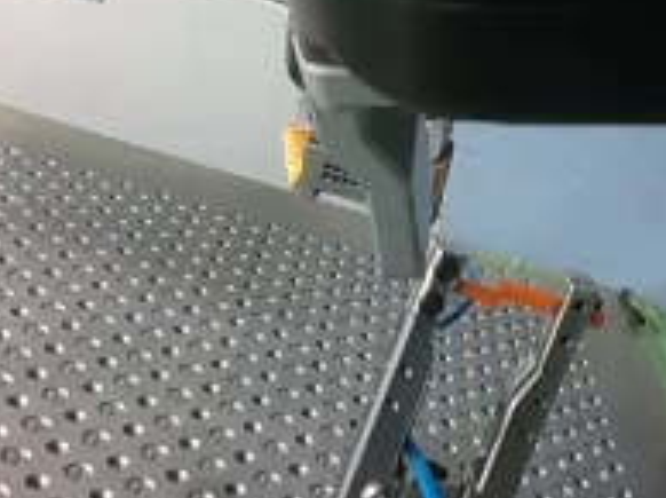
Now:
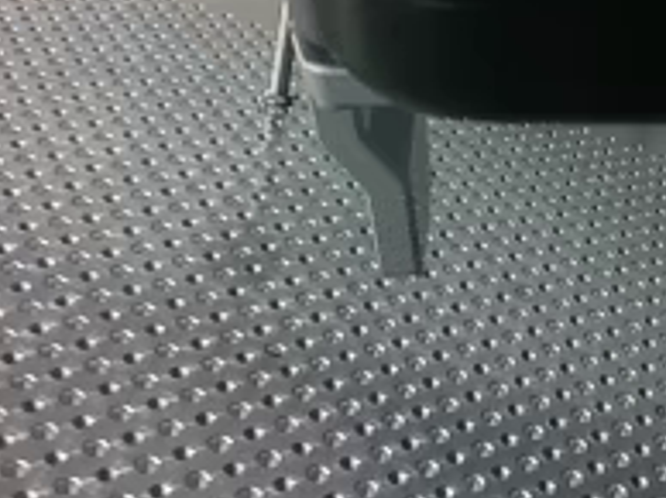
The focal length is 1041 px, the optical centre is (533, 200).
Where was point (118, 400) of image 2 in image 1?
out of view
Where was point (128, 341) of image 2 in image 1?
out of view
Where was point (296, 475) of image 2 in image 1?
out of view
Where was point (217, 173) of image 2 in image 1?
out of view
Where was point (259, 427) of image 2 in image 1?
out of view
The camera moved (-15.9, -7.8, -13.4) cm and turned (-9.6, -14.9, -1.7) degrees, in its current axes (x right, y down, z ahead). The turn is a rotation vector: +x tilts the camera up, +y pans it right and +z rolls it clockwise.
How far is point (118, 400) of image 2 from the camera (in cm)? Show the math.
Same point in image 1: out of view, so can't triangulate
Estimated depth ≈ 41.3 cm
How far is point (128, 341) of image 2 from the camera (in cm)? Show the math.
Same point in image 1: out of view, so can't triangulate
Estimated depth ≈ 44.1 cm
